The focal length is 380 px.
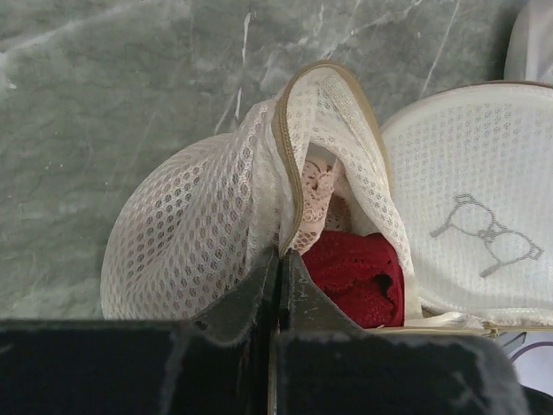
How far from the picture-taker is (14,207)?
0.170 metres

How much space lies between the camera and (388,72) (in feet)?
0.959

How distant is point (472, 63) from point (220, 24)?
27.6 cm

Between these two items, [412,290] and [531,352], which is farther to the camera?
[531,352]

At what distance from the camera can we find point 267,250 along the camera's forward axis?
136mm

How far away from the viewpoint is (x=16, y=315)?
0.180 metres

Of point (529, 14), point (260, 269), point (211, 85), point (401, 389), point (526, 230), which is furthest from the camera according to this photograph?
point (529, 14)

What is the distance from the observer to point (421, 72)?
31.8 cm

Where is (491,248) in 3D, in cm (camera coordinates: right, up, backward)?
(11.0, -2.1, -18.9)

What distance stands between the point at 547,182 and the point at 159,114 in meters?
0.190

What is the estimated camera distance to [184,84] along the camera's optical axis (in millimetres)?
201

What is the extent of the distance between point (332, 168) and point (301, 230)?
0.028m

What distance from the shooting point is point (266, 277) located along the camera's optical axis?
10.7 centimetres

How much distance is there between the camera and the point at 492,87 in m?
0.162

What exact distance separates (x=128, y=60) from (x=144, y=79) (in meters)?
0.010

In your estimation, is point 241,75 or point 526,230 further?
point 241,75

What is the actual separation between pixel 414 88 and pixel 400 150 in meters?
0.163

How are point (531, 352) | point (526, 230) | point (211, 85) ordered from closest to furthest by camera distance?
point (526, 230)
point (211, 85)
point (531, 352)

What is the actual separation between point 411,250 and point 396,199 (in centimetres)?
3.1

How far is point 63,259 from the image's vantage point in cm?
18.6

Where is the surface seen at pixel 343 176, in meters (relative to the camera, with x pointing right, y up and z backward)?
(0.028, 0.013, -0.160)

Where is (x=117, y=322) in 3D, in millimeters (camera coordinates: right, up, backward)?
(-15, -11, -36)

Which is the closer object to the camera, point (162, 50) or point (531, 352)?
point (162, 50)
